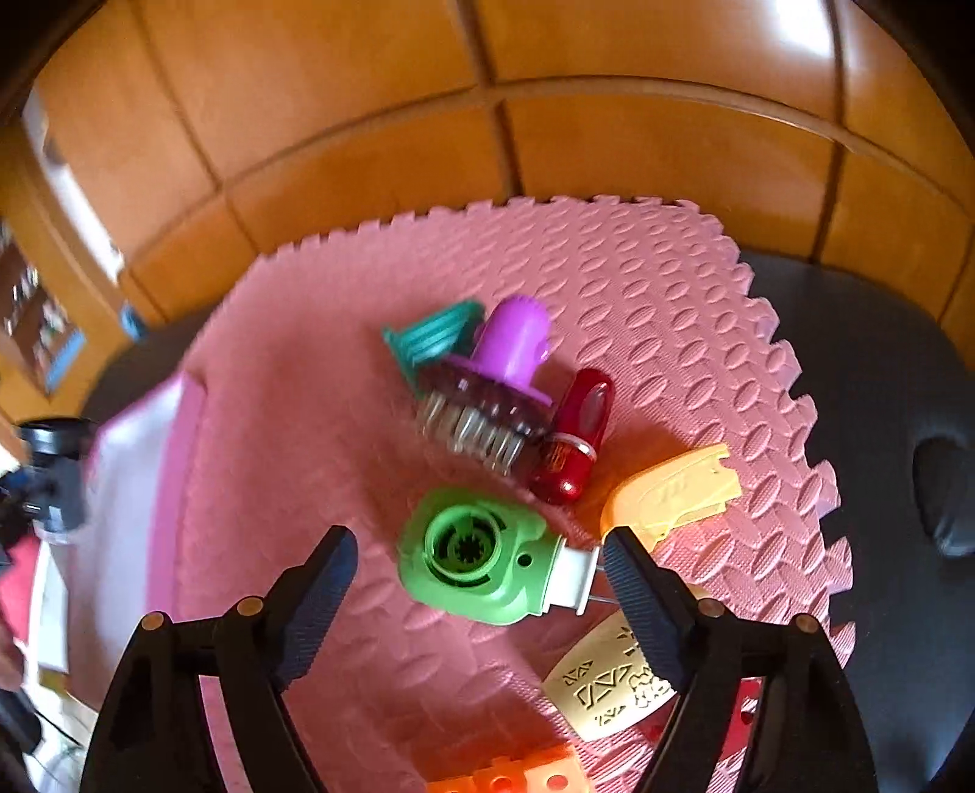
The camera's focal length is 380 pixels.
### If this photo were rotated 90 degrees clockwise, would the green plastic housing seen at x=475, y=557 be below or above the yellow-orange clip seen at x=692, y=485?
Above

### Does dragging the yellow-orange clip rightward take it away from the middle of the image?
Yes

